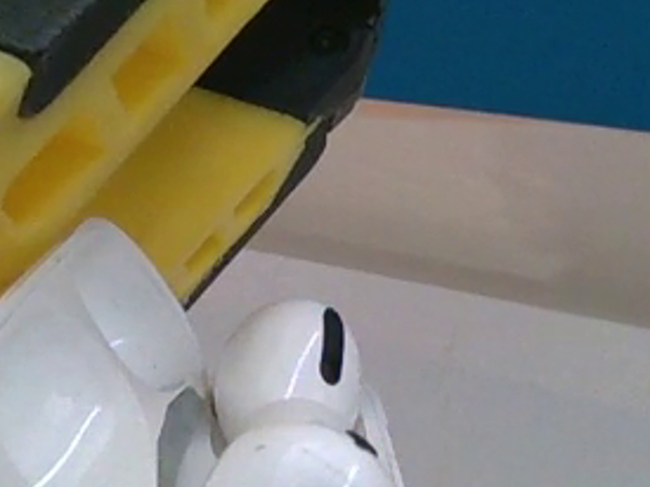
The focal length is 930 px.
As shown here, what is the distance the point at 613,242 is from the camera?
75.3cm

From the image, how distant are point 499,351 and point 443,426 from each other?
10.2 centimetres

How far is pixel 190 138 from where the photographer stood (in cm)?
13.2

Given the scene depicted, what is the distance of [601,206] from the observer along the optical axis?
0.746 m

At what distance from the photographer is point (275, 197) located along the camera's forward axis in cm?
14.3

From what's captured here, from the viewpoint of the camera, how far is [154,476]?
0.215 feet

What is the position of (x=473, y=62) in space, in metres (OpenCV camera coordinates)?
(0.118, -0.144, 0.750)

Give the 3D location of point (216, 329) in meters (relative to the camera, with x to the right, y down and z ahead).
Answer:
(-0.083, 0.065, 0.698)

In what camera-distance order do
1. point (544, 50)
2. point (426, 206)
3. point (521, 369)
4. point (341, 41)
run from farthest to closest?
1. point (426, 206)
2. point (544, 50)
3. point (521, 369)
4. point (341, 41)

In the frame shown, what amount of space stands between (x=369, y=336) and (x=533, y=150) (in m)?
0.207

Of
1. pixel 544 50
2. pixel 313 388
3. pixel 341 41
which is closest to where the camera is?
pixel 313 388

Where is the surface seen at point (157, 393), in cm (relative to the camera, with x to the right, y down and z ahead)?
(-1.4, 1.2, 7.6)

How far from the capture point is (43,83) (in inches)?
2.40

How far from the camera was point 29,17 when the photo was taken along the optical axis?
0.059 m

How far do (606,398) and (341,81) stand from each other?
519 millimetres

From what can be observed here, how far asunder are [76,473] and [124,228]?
0.071 meters

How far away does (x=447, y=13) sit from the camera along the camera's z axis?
29.36 inches

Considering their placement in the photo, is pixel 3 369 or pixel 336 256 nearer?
pixel 3 369

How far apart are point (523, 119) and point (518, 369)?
8.44 inches

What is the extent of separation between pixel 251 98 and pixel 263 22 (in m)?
0.012

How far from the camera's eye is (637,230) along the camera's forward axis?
2.427 ft

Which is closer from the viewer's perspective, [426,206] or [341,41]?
[341,41]
